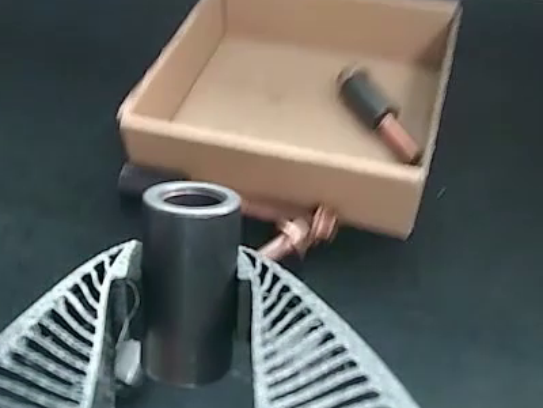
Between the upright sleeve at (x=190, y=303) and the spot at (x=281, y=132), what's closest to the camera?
upright sleeve at (x=190, y=303)

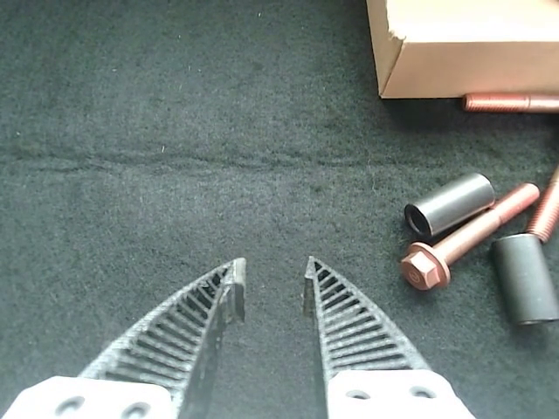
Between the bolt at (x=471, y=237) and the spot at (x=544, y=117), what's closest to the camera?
bolt at (x=471, y=237)

